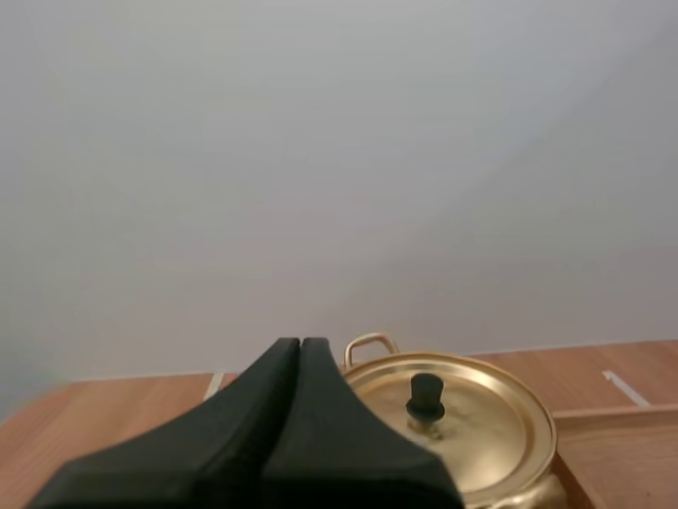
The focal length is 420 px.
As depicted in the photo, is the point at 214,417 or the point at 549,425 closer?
the point at 214,417

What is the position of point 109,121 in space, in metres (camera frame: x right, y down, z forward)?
(-0.243, -0.132, 0.424)

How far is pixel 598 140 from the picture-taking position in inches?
17.77

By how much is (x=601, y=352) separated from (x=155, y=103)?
1.924 feet

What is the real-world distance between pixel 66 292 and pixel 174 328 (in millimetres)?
130

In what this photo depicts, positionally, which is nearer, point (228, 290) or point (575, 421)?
point (575, 421)

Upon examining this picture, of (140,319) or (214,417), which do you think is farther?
(140,319)

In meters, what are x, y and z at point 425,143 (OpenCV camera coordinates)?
(0.087, -0.113, 0.446)

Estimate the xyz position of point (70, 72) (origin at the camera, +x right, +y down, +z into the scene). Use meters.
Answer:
(-0.273, -0.175, 0.408)

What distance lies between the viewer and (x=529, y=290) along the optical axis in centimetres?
49.9

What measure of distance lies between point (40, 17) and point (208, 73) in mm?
159

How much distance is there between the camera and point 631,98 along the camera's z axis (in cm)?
43.9

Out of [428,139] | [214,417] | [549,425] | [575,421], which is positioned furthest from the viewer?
[428,139]

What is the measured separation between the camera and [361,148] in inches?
17.52

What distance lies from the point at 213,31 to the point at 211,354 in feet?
1.191

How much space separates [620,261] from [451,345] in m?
0.225

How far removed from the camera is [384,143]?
444 mm

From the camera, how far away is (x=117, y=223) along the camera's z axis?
460mm

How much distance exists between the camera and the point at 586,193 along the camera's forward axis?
18.44 inches

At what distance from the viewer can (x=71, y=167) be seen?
17.24 inches

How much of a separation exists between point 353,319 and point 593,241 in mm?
300

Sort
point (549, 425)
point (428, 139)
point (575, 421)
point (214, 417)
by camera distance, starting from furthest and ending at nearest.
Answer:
1. point (428, 139)
2. point (575, 421)
3. point (549, 425)
4. point (214, 417)

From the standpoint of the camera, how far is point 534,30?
41.5 centimetres
